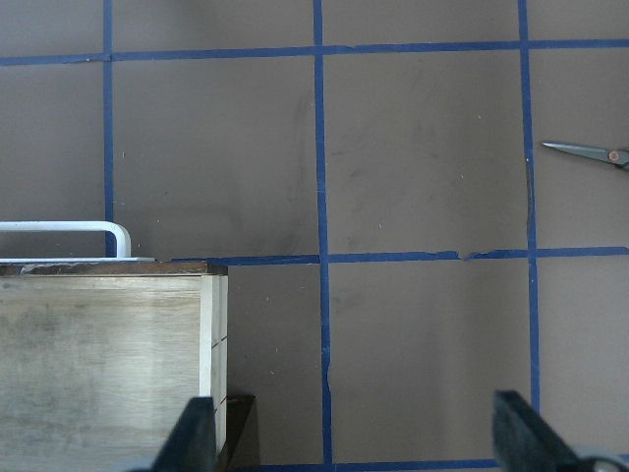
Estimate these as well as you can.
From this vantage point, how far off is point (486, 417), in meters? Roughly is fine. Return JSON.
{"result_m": 0.52}
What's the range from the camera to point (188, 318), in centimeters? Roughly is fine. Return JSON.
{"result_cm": 40}
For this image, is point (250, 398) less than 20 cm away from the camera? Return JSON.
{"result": false}
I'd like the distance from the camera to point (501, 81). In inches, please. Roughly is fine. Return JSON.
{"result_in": 21}
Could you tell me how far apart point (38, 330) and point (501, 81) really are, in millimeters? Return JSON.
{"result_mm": 540}
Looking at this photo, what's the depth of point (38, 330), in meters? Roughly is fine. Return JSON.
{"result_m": 0.40}
